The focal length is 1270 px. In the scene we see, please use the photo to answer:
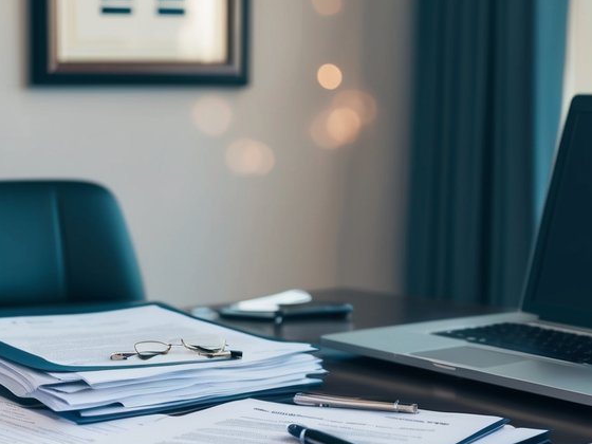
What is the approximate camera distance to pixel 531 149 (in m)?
3.03

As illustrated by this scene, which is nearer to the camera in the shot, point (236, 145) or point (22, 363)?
point (22, 363)

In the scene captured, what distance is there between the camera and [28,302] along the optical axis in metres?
1.87

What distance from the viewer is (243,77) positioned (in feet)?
10.4

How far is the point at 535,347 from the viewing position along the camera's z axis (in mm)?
1340

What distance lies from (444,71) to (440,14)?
0.50 ft

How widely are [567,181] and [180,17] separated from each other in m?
1.70

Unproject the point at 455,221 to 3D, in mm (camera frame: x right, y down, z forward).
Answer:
(407, -1, 3244)

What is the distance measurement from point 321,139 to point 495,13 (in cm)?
55

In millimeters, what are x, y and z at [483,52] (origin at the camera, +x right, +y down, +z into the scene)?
(465, -420, 3147)

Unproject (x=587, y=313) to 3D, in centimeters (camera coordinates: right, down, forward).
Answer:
(34, 11, 146)

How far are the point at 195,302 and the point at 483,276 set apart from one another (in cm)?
73

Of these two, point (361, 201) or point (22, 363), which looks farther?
point (361, 201)

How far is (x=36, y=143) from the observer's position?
2918mm

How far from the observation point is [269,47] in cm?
323

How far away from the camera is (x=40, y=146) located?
9.60 feet

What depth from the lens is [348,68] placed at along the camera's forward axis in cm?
336

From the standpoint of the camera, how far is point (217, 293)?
3.21 m

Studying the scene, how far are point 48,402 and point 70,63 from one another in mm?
1949

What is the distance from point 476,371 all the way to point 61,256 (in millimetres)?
880

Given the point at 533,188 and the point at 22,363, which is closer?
the point at 22,363
